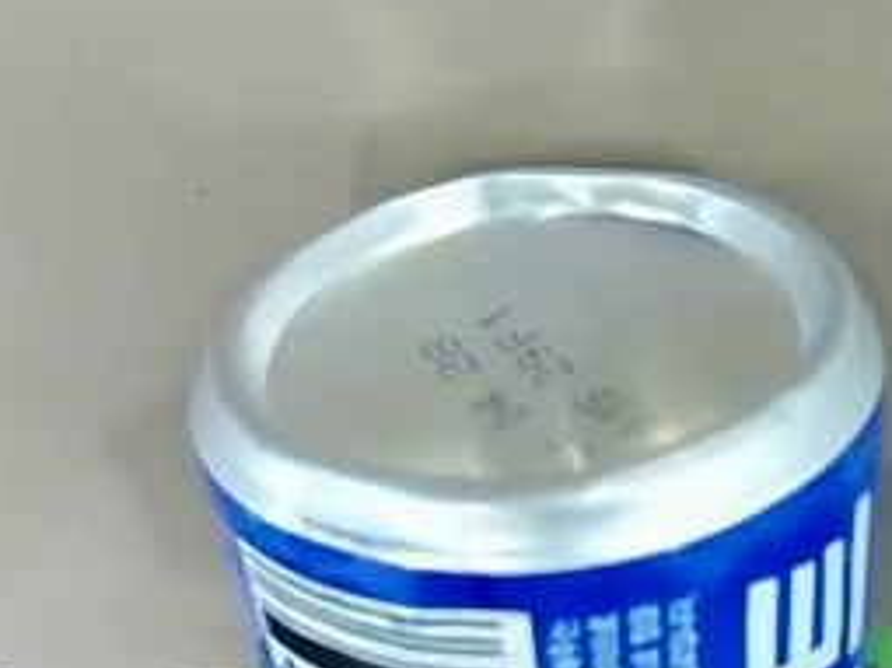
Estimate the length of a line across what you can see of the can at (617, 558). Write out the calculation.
True size ≈ 4.8 cm
Edge pixels: (237, 572), (866, 550)
Size in pixels = √((866 − 237)² + (572 − 550)²) = 629 px
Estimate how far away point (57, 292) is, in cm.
14.2
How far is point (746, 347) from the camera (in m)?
0.091
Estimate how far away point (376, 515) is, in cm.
8.1
